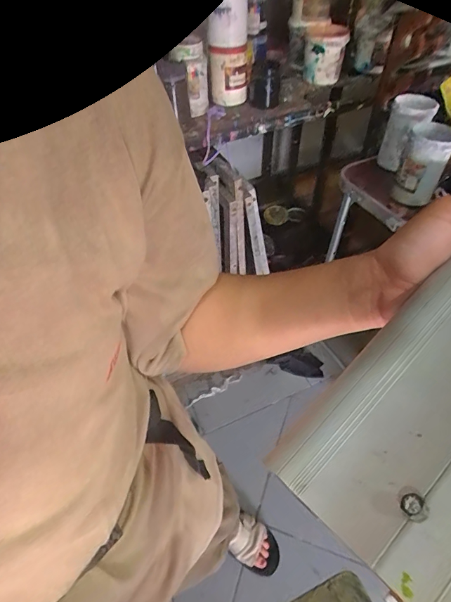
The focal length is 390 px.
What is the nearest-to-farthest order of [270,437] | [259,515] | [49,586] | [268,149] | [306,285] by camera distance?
[49,586] → [306,285] → [259,515] → [270,437] → [268,149]

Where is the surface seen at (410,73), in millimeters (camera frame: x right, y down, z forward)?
(499, -612, 1052)

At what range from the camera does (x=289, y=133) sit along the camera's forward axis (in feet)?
5.632

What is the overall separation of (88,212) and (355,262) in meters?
0.167

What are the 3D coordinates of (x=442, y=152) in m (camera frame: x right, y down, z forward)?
(0.432, -0.296, 0.778)

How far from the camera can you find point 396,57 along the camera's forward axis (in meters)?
1.056

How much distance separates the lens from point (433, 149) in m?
0.793

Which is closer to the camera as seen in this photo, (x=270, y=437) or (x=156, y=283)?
(x=156, y=283)

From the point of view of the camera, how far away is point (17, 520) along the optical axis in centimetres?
19.6

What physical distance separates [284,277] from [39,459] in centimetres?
19.2

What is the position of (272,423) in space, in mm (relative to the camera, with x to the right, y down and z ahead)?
(157, 405, 1290)

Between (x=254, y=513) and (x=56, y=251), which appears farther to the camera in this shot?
(x=254, y=513)

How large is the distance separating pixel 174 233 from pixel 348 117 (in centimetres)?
130.3

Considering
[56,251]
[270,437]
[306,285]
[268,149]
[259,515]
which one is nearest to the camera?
[56,251]

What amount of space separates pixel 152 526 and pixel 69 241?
251 mm

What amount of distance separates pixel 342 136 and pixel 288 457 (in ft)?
3.581

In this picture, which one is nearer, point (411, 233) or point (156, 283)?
point (411, 233)

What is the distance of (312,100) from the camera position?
116.5 cm

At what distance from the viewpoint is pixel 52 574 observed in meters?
0.213

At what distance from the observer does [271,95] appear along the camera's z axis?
3.367 ft

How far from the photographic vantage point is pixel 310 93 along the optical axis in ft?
3.865

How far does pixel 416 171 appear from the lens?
0.824m

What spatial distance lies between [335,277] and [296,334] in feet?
0.157
